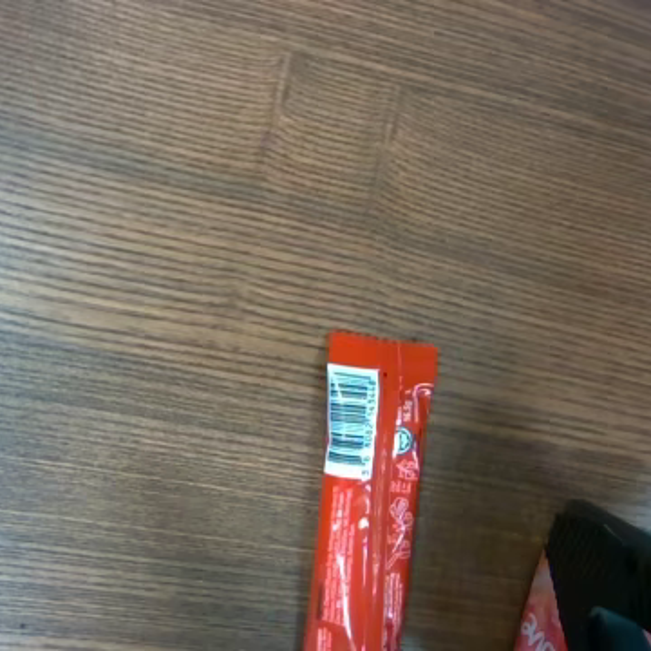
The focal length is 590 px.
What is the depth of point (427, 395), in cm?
18.0
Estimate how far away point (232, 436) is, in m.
0.174
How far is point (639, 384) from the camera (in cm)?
19.7
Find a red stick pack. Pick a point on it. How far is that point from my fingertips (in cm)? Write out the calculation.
Where the fingertips would meet: at (257, 535), depth ~ 9.5 cm
Red stick pack: at (382, 371), depth ~ 17.8 cm
Forward = object depth - fingertip depth = 17.8 - 9.5 = 8.3 cm
Right of the fingertips ~ 3.7 cm
Down from the fingertips ~ -2.0 cm
Total distance = sqrt(forward**2 + right**2 + down**2) = sqrt(8.3**2 + 3.7**2 + (-2.0)**2) = 9.3 cm
